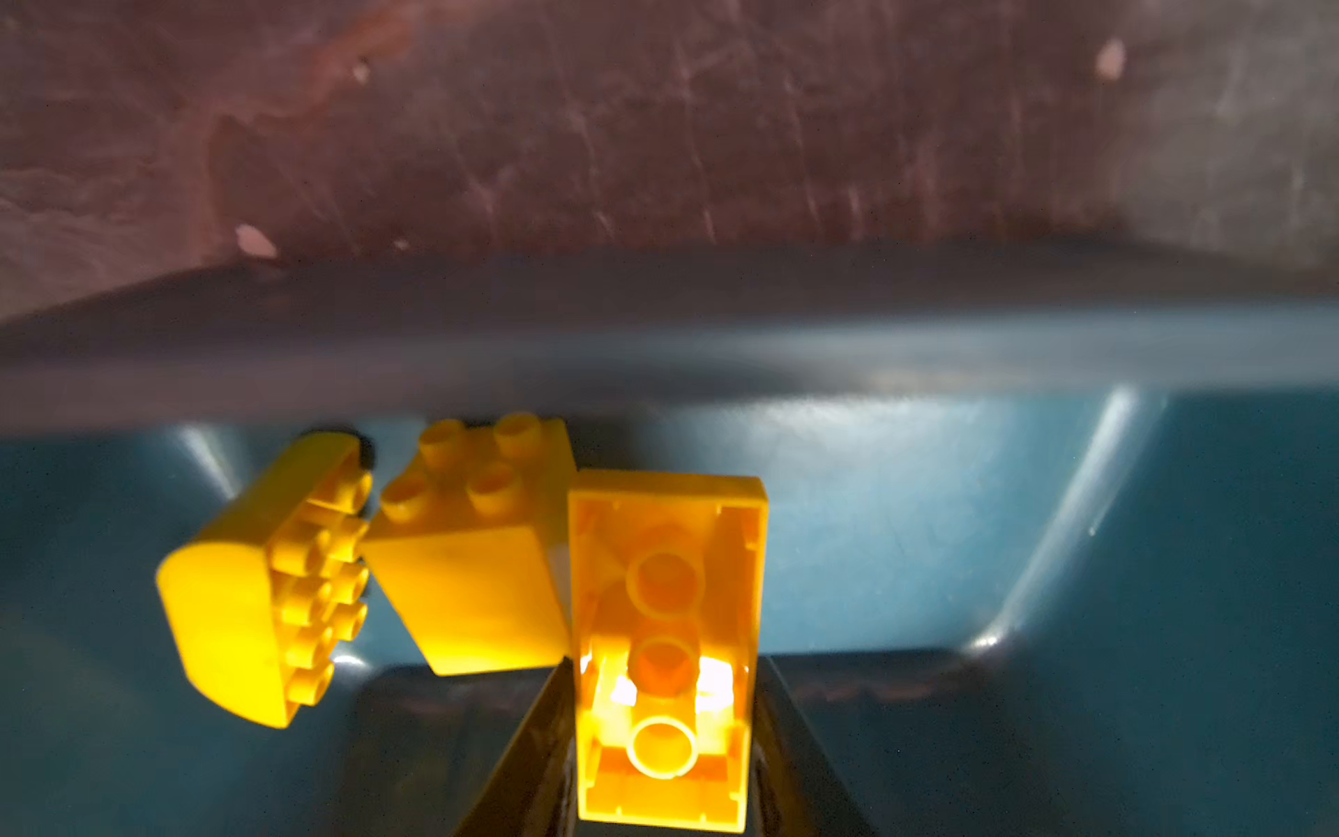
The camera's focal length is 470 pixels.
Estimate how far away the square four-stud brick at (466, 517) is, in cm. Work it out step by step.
Actual size ≈ 4.9 cm
Opposite edges: (463, 673), (468, 426)
Size in pixels = sqrt((468 - 463)^2 + (673 - 426)^2) = 247 px
Distance = focal length * actual size / size in pixels = 470 * 4.9 / 247 = 9.3 cm
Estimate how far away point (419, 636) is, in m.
0.094
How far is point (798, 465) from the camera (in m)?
0.115
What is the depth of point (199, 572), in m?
0.084
